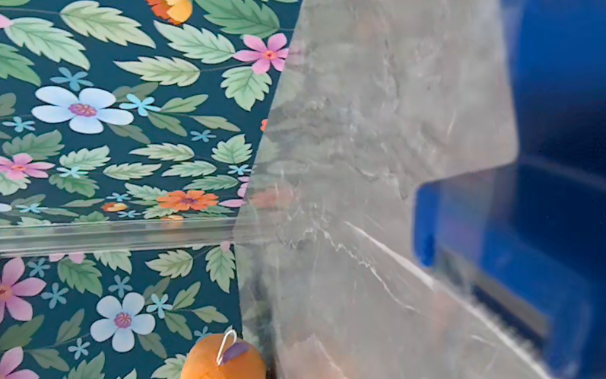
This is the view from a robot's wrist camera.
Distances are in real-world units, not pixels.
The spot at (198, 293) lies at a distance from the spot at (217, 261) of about 6 cm.
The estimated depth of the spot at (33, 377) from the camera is 82 cm.
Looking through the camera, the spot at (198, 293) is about 92 cm away.
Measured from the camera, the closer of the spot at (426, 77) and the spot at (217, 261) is the spot at (426, 77).
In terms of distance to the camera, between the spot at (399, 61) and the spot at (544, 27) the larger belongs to the spot at (399, 61).
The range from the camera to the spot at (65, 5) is 46 cm.
